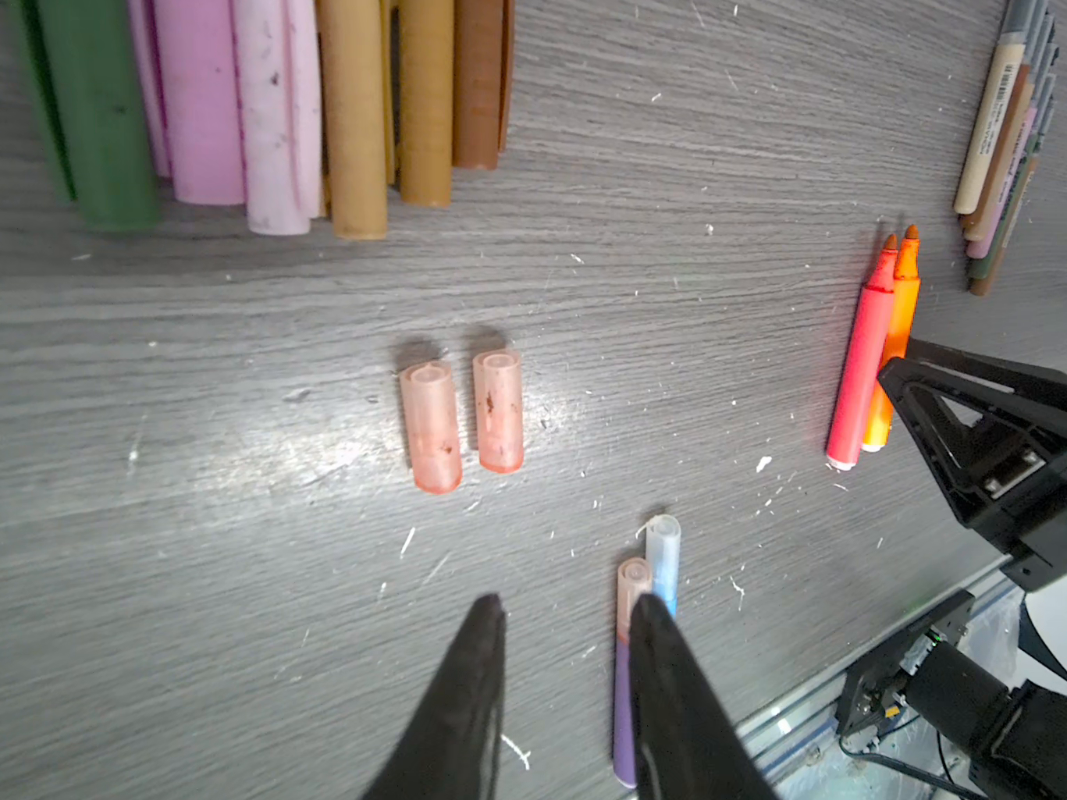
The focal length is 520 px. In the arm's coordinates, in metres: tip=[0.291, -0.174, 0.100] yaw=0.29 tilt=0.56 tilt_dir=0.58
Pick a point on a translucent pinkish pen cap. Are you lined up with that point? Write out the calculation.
Translucent pinkish pen cap: at (428, 392)
Where the gripper would land: (429, 445)
Error right in the picture ≈ 0.002 m
Error up in the picture ≈ 0.016 m
Picture right, in the arm's axes = (cos(yaw), sin(yaw)) = (cos(0.29), sin(0.29)) = (0.958, 0.286)
Picture up, in the arm's axes = (-sin(yaw), cos(yaw)) = (-0.286, 0.958)
Move = error right · picture right + error up · picture up = 0.002 · (0.958, 0.286) + 0.016 · (-0.286, 0.958) = (-0.003, 0.016) m
Goal = tip + move = (0.291, -0.174) + (-0.003, 0.016) = (0.288, -0.158) m
Distance to move = √((-0.003)² + 0.016²) = 0.016 m
Lined up (within 0.02 m)? 0.016 < 0.02, so yes
